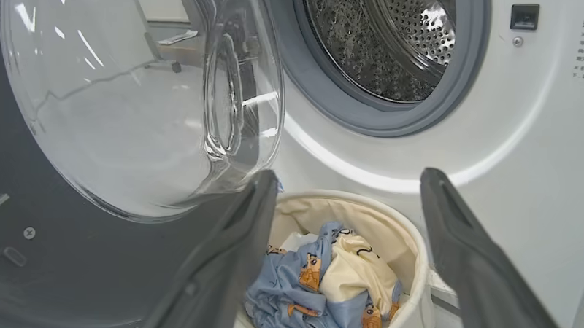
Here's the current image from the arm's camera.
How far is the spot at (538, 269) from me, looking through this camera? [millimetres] 402
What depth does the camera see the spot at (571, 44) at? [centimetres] 26.2
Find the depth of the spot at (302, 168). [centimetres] 68.5
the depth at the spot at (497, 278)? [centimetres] 6.8
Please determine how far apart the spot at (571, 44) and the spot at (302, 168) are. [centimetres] 48.5
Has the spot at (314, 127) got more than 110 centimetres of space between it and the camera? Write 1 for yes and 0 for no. 0
